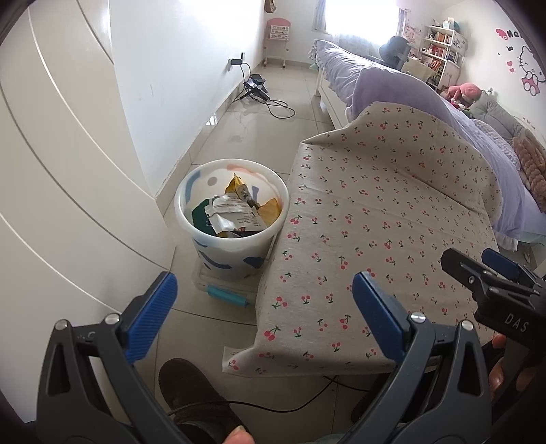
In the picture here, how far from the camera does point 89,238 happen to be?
0.223 metres

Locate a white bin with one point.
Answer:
(208, 251)

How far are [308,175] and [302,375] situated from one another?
310 millimetres

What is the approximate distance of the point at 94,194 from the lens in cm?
23.2

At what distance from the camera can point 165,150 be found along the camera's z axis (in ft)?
2.073

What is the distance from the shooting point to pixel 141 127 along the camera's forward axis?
46.9 cm

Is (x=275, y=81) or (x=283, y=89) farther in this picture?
(x=275, y=81)

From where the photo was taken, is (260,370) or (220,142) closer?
(260,370)

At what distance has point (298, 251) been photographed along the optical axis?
0.870 feet

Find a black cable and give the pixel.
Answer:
(291, 411)

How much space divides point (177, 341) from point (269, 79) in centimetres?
222.8

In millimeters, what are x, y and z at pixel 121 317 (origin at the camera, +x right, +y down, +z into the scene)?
(-58, 42, 63)

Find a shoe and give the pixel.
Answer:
[194, 392]

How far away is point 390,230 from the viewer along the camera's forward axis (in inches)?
11.80

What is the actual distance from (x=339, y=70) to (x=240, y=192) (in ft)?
2.871

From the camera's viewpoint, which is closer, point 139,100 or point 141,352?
point 141,352

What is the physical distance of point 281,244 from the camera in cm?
27.5

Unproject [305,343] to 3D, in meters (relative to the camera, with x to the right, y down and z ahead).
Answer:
(0.045, 0.139, 0.193)

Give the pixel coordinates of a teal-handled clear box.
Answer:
(225,295)

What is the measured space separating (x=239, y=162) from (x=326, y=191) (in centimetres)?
17.1

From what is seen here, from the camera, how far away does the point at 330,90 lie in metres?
1.171
